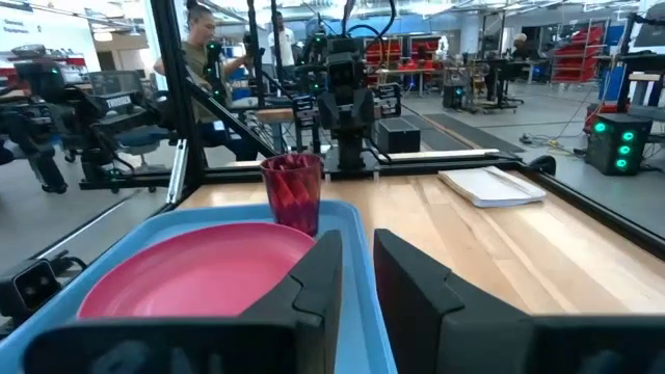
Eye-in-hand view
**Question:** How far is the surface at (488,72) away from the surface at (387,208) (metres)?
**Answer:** Approximately 5.574m

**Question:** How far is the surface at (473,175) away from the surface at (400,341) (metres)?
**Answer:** Approximately 0.691m

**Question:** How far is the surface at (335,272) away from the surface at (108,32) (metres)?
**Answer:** Approximately 5.957m

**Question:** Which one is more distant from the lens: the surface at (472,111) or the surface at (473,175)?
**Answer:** The surface at (472,111)

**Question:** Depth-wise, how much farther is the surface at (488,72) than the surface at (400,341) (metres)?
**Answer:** Approximately 5.212m

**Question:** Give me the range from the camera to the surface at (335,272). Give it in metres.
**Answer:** Approximately 0.074m

